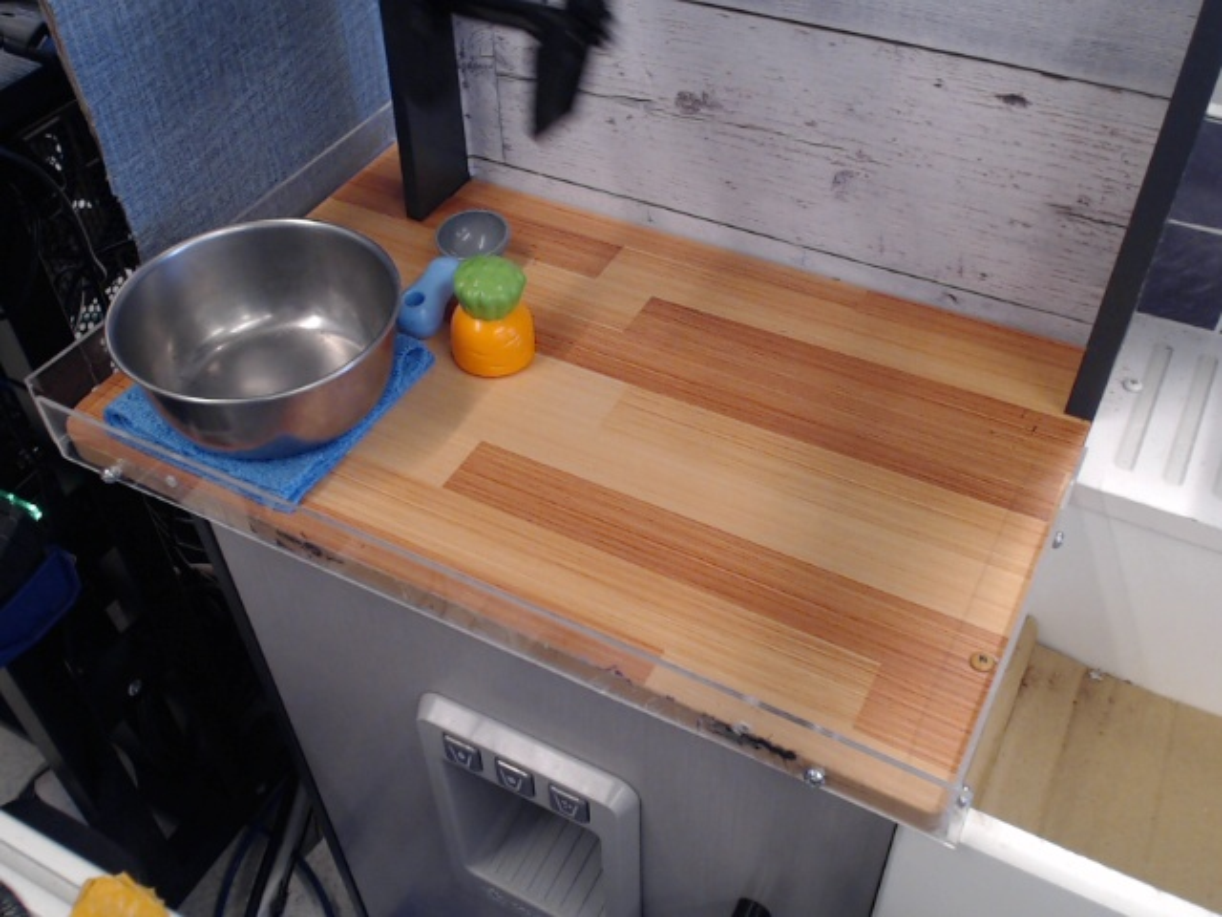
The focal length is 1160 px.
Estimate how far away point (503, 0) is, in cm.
42.5
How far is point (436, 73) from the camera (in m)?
0.47
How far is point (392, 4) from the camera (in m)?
0.44
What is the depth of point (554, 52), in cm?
41.7
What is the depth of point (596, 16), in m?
0.41
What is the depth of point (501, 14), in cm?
42.9
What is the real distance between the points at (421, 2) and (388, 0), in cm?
1.2
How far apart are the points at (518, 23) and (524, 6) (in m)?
0.007
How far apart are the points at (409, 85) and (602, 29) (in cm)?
8.7
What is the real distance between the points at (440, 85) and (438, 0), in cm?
3.9
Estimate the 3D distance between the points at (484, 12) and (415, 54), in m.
0.03
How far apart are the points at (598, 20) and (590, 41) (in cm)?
0.8
